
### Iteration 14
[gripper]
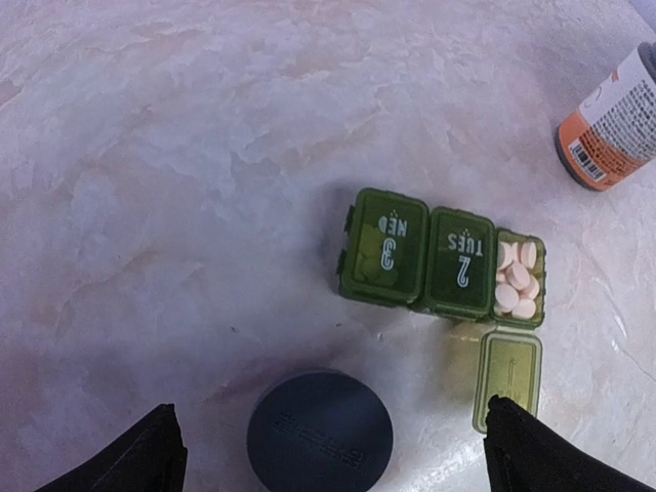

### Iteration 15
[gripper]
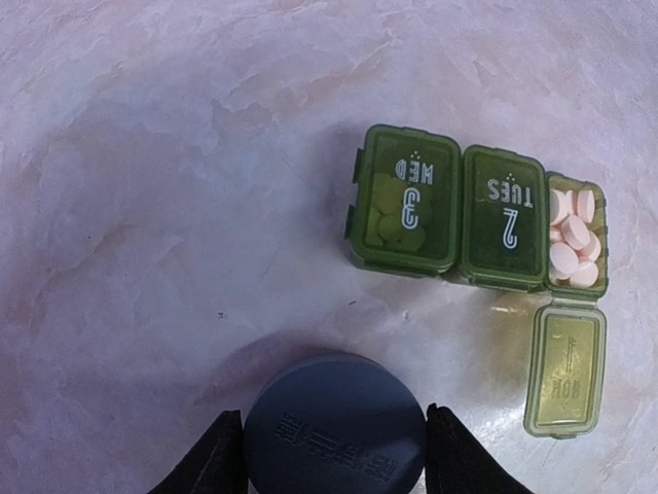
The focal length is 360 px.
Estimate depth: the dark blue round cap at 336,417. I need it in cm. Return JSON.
{"result_cm": 8.8}
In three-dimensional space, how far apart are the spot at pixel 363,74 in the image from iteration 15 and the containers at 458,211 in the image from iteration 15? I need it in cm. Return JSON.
{"result_cm": 7.1}
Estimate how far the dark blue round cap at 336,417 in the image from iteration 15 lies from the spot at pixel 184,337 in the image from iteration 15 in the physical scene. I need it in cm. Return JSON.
{"result_cm": 5.5}
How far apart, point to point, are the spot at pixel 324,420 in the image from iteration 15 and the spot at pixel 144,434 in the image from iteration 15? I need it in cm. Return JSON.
{"result_cm": 6.5}
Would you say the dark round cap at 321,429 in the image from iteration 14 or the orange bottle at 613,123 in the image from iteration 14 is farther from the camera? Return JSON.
{"result": "orange bottle"}
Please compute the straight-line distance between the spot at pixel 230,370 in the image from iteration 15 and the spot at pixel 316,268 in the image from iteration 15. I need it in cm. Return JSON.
{"result_cm": 4.2}
